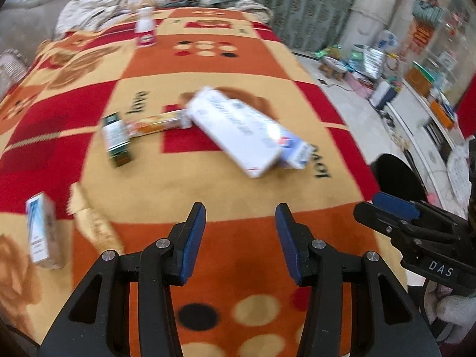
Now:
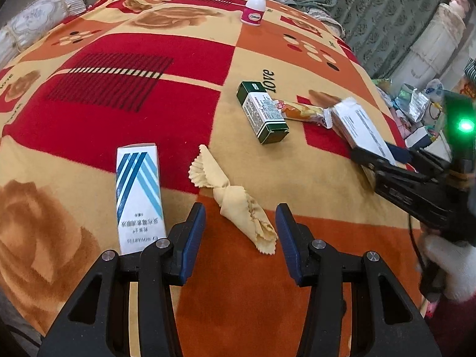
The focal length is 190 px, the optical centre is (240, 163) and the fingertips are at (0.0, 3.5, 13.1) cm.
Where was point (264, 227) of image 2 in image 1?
[104, 237]
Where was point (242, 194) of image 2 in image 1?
[87, 214]
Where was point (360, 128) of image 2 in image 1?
[215, 116]
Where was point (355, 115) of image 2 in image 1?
[208, 104]
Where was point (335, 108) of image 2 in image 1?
[190, 106]
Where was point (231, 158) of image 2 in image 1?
[94, 187]
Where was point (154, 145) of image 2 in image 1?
[43, 193]
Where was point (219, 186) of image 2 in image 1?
[77, 212]
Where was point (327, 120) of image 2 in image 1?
[184, 121]
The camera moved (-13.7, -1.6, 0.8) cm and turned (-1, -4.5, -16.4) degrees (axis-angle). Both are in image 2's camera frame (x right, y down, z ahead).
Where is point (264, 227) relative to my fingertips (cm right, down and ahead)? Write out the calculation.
Same point in image 1: (104, 237)
Lens distortion: too large to triangulate
Estimated depth ~ 12.7 cm
Right of the camera ~ 1.7 cm
Down from the camera ~ 4.5 cm
From the fingertips = (right, down, depth) - fingertips = (1.7, 4.5, 12.7) - (0.0, 3.5, 13.1) = (1.7, 1.0, -0.4) cm
If I closed now, would that point be between the fingertips? yes
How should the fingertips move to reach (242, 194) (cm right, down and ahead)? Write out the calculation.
Same point in image 1: (87, 214)
Lens distortion: too large to triangulate
Estimated depth ~ 12.7 cm
Right of the camera = (x - centre x) * depth / focal length = (242 - 240) * 12.7 / 190 = 0.1 cm
Down from the camera = (y - centre y) * depth / focal length = (194 - 163) * 12.7 / 190 = 2.1 cm
From the fingertips = (right, down, depth) - fingertips = (0.1, 2.1, 12.7) - (0.0, 3.5, 13.1) = (0.1, -1.4, -0.4) cm
If I closed now, would that point be between the fingertips? maybe
